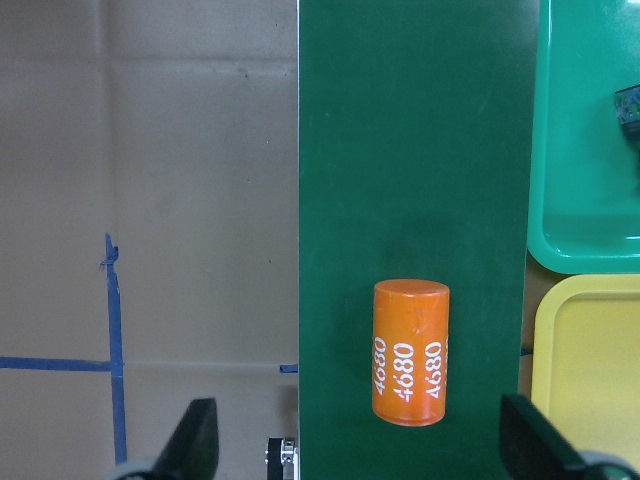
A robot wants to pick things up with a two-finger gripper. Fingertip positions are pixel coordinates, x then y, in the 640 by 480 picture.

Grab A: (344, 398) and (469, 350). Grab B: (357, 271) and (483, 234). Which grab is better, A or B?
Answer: A

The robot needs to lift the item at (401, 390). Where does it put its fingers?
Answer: [[354, 344], [458, 345]]

